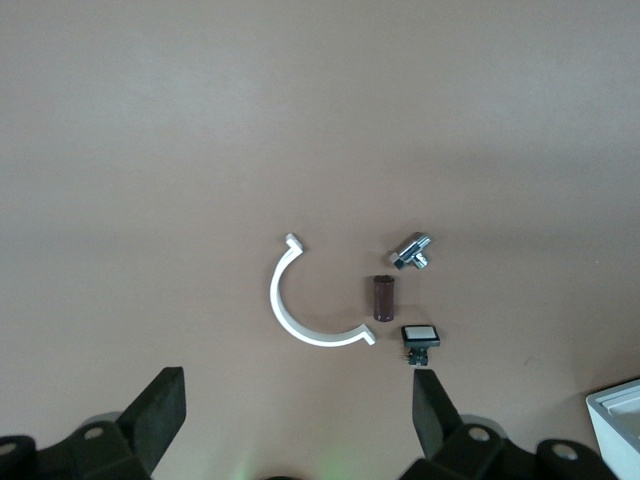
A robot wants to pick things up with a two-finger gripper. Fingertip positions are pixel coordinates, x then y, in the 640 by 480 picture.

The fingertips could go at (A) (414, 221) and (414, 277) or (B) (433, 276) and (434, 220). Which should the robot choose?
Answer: A

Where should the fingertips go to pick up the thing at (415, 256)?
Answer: [[385, 263], [435, 234]]

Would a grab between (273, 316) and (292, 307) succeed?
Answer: Yes

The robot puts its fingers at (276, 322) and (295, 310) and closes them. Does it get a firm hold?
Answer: Yes

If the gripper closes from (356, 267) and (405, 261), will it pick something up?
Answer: No

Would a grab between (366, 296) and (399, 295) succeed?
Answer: Yes

